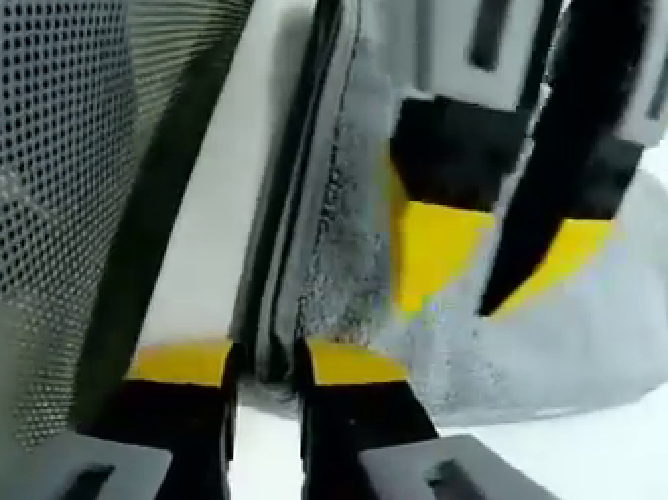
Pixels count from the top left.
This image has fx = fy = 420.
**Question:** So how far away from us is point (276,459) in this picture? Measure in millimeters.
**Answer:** It's about 126mm away.

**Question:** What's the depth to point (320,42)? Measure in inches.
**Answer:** It's about 6.1in away.

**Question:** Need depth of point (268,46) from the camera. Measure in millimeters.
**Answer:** Depth: 150mm.

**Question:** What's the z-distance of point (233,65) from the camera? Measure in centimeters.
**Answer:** 14.2cm or so.

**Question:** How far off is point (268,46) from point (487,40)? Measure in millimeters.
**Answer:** About 111mm apart.

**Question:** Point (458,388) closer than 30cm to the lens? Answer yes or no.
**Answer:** yes

